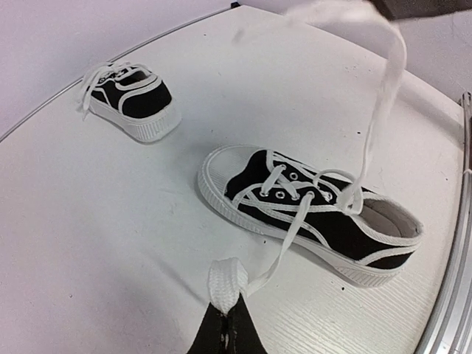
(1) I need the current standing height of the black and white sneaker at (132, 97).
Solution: 0.086 m
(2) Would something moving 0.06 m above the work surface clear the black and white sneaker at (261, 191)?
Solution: no
